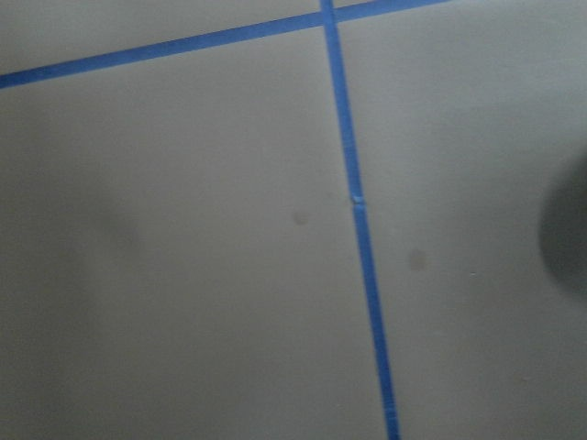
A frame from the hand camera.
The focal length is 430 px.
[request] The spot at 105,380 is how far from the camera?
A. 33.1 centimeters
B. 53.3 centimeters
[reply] A
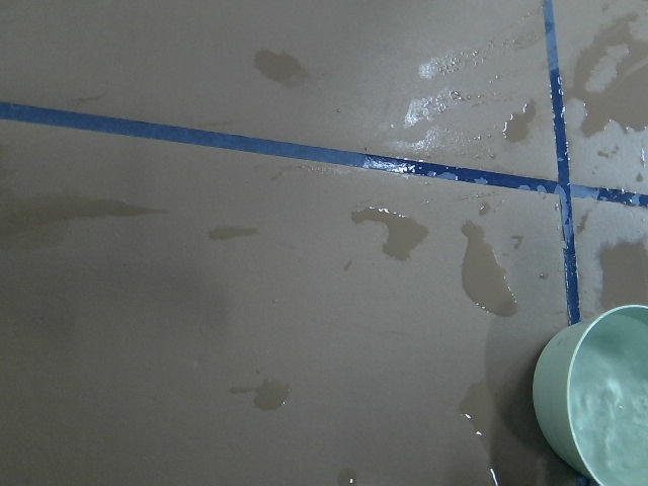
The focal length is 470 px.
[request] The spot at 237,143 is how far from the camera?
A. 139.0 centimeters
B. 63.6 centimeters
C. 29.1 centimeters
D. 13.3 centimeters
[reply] C
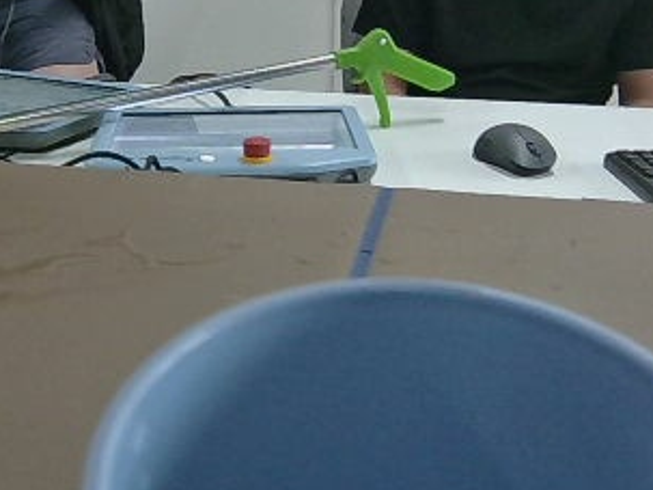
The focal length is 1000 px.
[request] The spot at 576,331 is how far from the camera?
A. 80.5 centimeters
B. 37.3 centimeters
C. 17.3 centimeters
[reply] C
